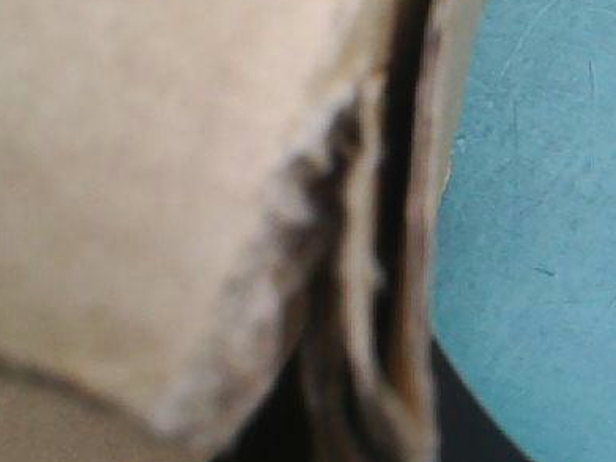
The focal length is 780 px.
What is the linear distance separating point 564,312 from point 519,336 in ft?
0.05

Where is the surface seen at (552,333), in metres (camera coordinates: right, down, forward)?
(0.073, 0.030, 0.232)

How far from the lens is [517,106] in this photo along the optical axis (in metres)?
0.24

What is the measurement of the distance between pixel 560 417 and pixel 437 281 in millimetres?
52

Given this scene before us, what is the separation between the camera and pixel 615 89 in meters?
0.24

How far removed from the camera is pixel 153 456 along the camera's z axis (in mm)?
226

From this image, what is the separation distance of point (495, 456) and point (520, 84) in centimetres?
18.5

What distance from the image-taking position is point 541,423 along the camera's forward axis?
0.23 m

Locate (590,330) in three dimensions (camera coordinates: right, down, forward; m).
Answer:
(0.084, 0.029, 0.231)

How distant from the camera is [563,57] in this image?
247 millimetres

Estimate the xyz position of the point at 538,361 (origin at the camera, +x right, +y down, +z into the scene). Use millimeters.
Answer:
(68, 39, 231)

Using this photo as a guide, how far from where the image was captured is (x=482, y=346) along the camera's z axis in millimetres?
233

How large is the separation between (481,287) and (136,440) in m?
0.11

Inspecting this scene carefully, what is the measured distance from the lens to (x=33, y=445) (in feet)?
0.76

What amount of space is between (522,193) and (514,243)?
0.053 feet

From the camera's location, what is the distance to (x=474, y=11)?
24.6 centimetres

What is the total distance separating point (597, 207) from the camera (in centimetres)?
23.7

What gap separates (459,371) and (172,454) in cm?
8.5
